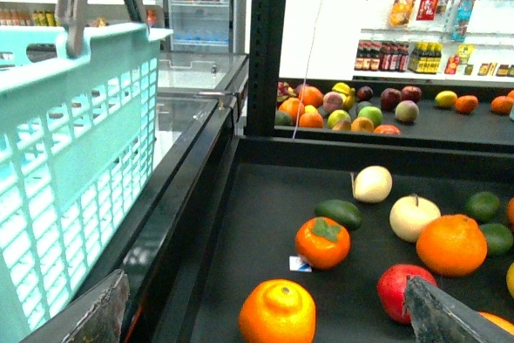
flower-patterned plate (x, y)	not visible
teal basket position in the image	[36, 173]
